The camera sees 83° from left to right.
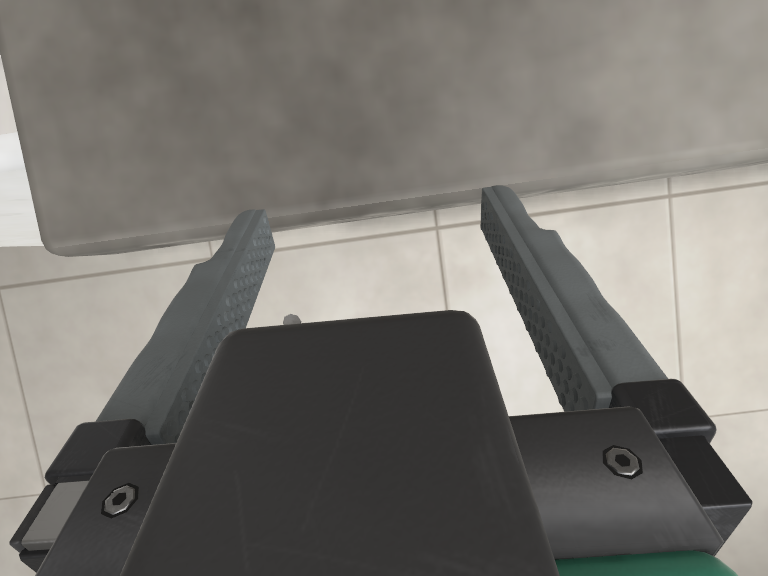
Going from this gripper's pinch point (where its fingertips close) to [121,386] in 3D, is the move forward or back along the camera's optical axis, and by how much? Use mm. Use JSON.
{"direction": "back", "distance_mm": 75}

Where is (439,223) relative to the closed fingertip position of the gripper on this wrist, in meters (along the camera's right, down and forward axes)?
(0.148, -0.141, 0.961)

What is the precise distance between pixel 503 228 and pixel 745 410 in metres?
1.433

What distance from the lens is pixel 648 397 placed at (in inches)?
2.94

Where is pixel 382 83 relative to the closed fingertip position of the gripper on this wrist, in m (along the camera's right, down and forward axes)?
(0.003, -0.074, 0.046)

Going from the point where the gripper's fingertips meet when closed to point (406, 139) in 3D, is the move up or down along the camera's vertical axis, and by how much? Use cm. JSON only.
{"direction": "up", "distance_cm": 4.7}

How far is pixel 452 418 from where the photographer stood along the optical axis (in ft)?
0.126

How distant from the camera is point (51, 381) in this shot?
3.944ft

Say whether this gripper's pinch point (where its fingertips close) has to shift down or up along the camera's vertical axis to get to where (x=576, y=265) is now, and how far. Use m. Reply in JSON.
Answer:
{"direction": "down", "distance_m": 0.021}

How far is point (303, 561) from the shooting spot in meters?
0.030

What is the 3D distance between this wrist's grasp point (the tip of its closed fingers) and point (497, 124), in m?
0.093

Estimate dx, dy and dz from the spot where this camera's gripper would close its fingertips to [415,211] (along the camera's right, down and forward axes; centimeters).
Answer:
(2.2, -1.8, 8.8)

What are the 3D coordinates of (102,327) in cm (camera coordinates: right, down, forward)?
(-77.0, 10.8, 118.1)

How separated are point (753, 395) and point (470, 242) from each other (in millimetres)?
866

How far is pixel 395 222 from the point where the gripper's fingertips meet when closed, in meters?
0.975

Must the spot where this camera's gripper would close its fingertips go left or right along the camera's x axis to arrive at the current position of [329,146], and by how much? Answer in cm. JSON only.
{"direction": "left", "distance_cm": 2.4}

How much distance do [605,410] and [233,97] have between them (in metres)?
0.217

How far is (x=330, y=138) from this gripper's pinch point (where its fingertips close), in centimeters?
7.3

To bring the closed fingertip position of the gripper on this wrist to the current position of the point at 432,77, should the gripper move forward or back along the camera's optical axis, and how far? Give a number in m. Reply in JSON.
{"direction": "forward", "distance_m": 0.045}

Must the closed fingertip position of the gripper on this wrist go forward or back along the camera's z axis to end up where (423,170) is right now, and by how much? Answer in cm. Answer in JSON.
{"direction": "forward", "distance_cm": 5.0}
